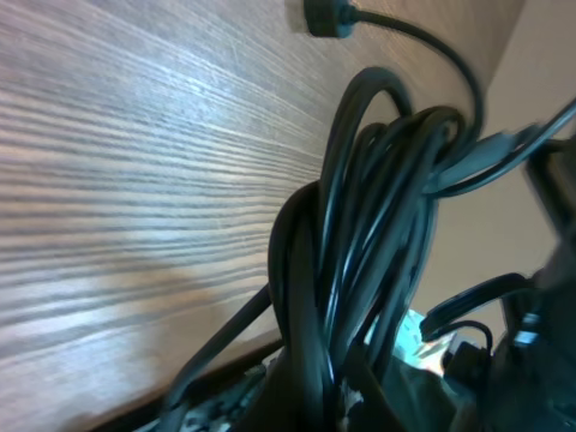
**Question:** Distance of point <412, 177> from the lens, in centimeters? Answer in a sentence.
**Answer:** Seen from the camera, point <412, 177> lies at a depth of 10.0cm.

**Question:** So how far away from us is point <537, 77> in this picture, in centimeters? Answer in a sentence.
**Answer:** The camera is separated from point <537, 77> by 69.2cm.

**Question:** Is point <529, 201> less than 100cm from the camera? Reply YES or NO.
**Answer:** YES

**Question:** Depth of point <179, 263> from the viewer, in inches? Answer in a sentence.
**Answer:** Along the camera's viewing axis, point <179, 263> is 11.4in out.

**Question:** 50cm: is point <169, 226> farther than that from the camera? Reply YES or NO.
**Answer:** NO

